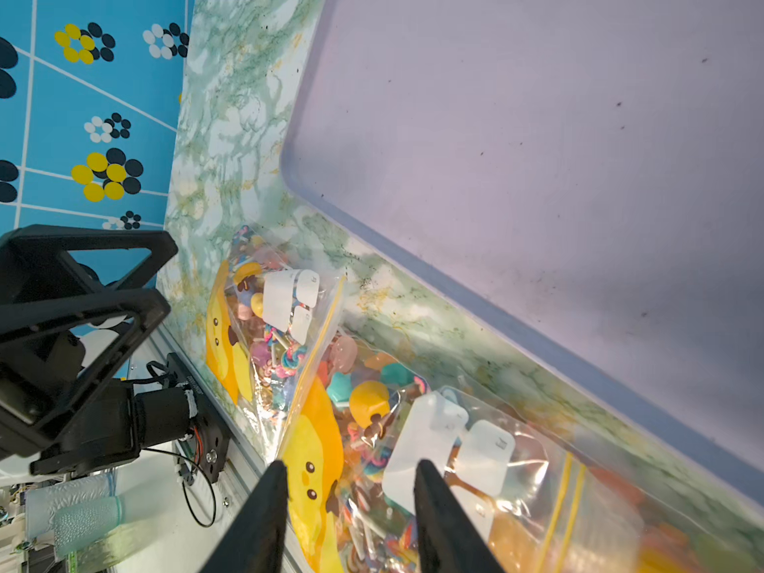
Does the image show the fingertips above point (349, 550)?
yes
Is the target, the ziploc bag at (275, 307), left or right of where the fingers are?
left
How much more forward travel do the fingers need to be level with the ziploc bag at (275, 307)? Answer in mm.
around 166 mm
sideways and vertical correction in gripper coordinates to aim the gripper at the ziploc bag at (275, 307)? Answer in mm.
54 mm to the left, then 41 mm down
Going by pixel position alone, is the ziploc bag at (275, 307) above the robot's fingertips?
yes
